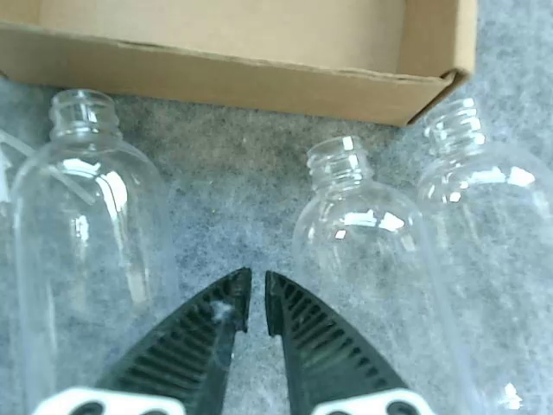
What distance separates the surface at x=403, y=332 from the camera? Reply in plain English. The range from the camera to the surface at x=403, y=332 is 13.7 cm.
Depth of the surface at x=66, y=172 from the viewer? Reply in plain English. Measured from the camera, the surface at x=66, y=172 is 13.7 cm away.
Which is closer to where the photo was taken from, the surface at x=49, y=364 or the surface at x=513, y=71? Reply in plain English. Looking at the surface at x=49, y=364 and the surface at x=513, y=71, what sits nearer the lens is the surface at x=49, y=364.
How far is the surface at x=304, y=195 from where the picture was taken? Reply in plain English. The camera is separated from the surface at x=304, y=195 by 14.3 cm.
